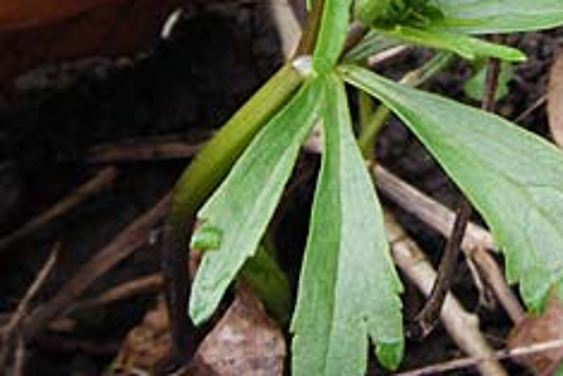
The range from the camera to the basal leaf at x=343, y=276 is 294 mm.
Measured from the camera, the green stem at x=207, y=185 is 319 mm away.
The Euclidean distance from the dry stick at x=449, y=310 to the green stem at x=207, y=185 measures 63 mm.
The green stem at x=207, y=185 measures 5 mm across.
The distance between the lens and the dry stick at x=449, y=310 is 364 mm.
